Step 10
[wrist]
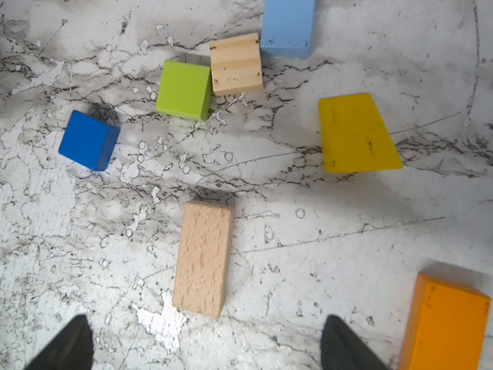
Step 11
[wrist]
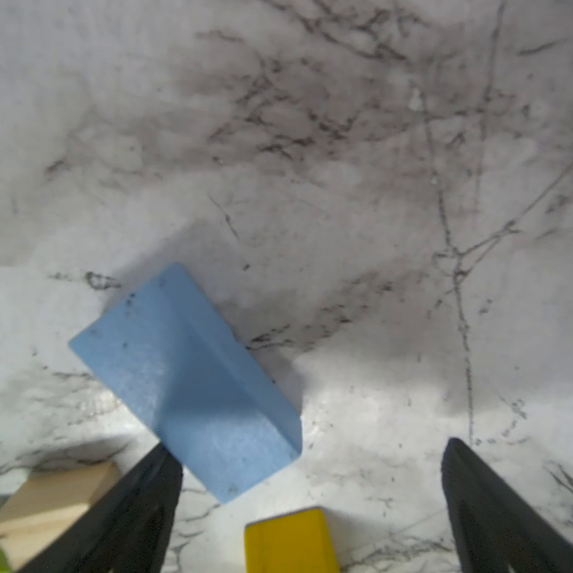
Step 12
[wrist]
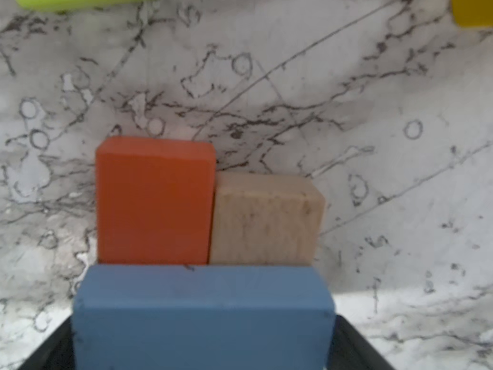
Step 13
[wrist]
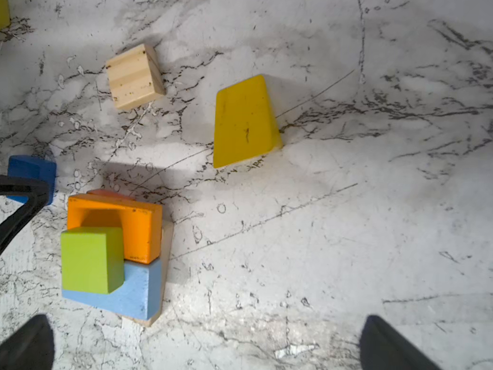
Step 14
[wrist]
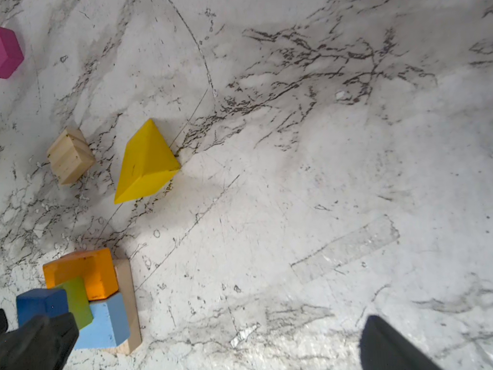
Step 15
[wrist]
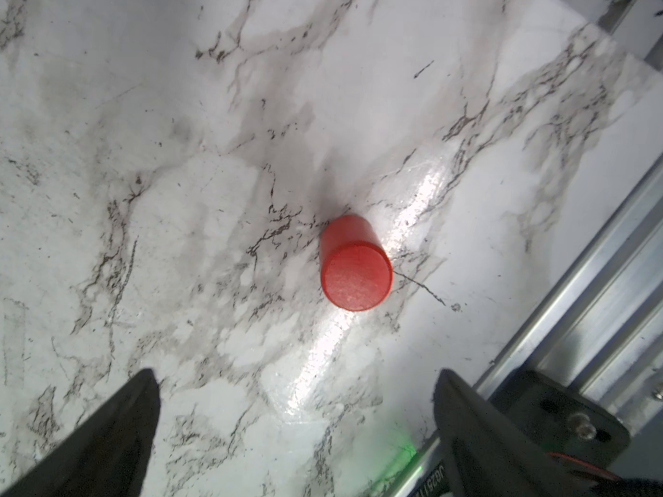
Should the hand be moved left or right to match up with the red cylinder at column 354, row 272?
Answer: Right, that's it.
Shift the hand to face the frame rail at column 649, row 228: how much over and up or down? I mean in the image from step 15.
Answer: I'd say 17.2 cm to the right and 0.8 cm up.
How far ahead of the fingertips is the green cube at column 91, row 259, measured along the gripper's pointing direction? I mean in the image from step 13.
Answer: 6.6 cm from the fingertips.
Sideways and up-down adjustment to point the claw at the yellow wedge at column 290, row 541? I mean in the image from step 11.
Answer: Correction is 0.7 cm to the left and 3.9 cm down.
